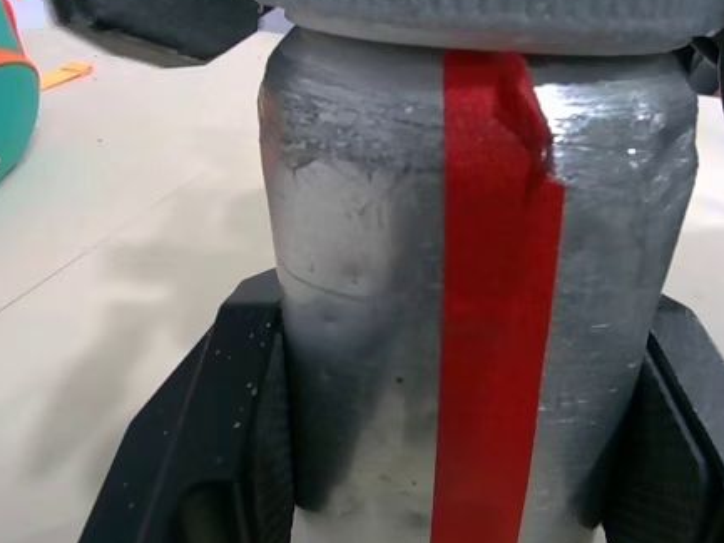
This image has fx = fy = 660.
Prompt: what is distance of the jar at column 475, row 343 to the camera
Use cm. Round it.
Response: About 6 centimetres

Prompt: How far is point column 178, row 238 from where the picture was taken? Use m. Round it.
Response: About 0.39 metres

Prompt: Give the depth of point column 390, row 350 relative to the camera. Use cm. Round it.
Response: About 6 centimetres

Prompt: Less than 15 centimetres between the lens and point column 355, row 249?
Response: Yes

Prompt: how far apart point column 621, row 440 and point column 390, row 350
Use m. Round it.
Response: About 0.03 metres

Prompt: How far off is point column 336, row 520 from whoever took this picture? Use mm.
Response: About 77 millimetres

